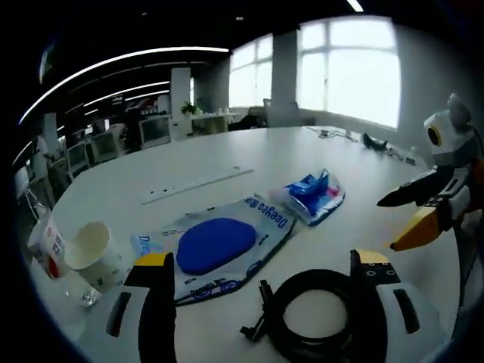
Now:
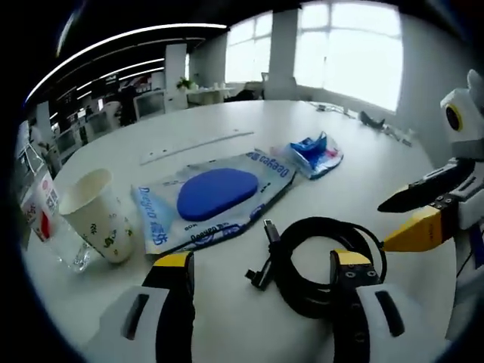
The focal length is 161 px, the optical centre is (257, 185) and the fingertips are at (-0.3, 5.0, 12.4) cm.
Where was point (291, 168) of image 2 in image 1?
[290, 217]
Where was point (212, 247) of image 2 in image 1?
[211, 301]
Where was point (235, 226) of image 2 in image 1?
[232, 281]
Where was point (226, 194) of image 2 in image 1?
[224, 248]
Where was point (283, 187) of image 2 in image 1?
[280, 239]
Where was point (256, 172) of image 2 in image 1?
[254, 222]
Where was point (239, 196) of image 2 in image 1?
[237, 249]
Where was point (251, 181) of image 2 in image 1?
[248, 234]
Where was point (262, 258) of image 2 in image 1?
[256, 313]
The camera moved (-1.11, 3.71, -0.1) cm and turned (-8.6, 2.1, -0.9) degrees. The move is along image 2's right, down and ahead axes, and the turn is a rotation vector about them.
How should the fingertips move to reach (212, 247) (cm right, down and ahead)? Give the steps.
Match in image 1: (211, 301)
Lens distortion: too large to triangulate
Depth by eye ≈ 14.3 cm
Right of the camera ≈ -4.3 cm
Down from the camera ≈ 6.0 cm
Offset = (right, down, depth) - fingertips = (-4.3, 6.0, 14.3) - (-0.3, 5.0, 12.4) = (-4.0, 1.0, 1.9) cm
Between the fingers? no
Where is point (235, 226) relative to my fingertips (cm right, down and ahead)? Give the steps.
Match in image 1: (232, 281)
Lens distortion: too large to triangulate
Depth by eye ≈ 15.9 cm
Right of the camera ≈ -2.2 cm
Down from the camera ≈ 4.2 cm
Offset = (right, down, depth) - fingertips = (-2.2, 4.2, 15.9) - (-0.3, 5.0, 12.4) = (-1.9, -0.8, 3.5) cm
Between the fingers? no
